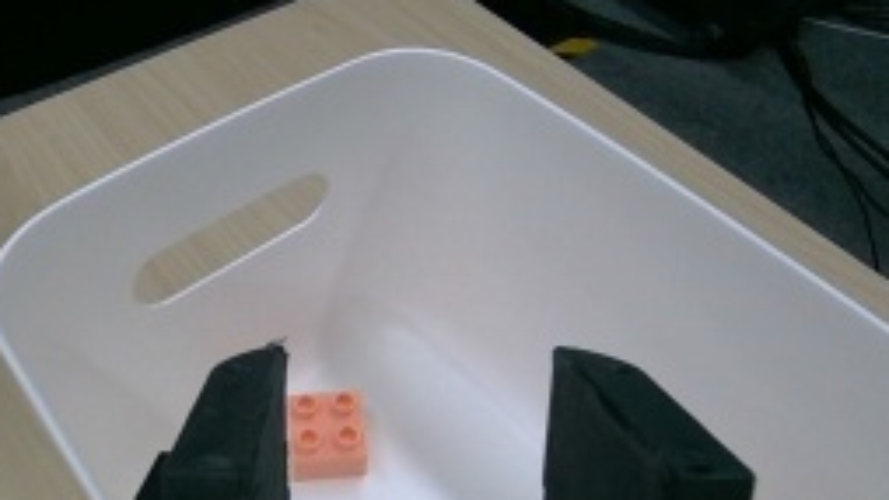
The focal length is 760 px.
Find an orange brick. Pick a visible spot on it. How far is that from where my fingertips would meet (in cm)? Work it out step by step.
Where the fingertips would meet: at (412, 400), depth ≈ 11.2 cm
Orange brick: at (330, 431), depth ≈ 32.0 cm
Ahead = object depth − fingertip depth = 32.0 − 11.2 = 20.8 cm
Right of the fingertips ≈ -1.8 cm
Down from the fingertips ≈ 2.5 cm
Total distance = √(ahead² + right² + down²) = √(20.8² + (-1.8)² + 2.5²) = 21.0 cm
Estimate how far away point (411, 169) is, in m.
0.296
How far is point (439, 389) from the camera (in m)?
0.349
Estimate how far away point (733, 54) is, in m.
1.583
